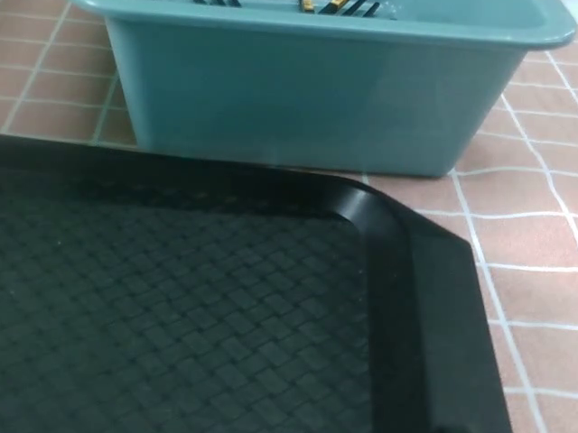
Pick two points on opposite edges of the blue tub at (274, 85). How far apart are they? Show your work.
Actual size: about 18.6 cm
Opposite edges: (115, 53), (525, 53)
Size in pixels = 525 - 115 = 410 px
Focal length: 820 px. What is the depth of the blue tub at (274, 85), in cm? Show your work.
Depth = focal length * actual size / size in pixels = 820 * 18.6 / 410 = 37.2 cm
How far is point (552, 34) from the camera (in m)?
0.37
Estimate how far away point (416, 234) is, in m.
0.35
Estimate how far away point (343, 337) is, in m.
0.33
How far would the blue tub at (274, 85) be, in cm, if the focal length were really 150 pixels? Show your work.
Depth = focal length * actual size / size in pixels = 150 * 18.6 / 410 = 6.8 cm
